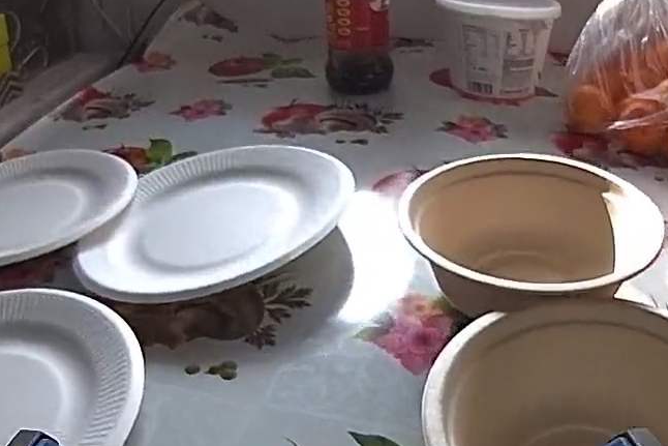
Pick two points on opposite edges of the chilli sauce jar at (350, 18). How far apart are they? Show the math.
Actual size: about 5.7 cm
Opposite edges: (326, 19), (388, 18)
Apparent size = sqrt((388 - 326)^2 + (19 - 18)^2) = 62 px
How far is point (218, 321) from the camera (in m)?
0.33
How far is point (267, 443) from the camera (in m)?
0.26
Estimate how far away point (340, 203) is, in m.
0.37
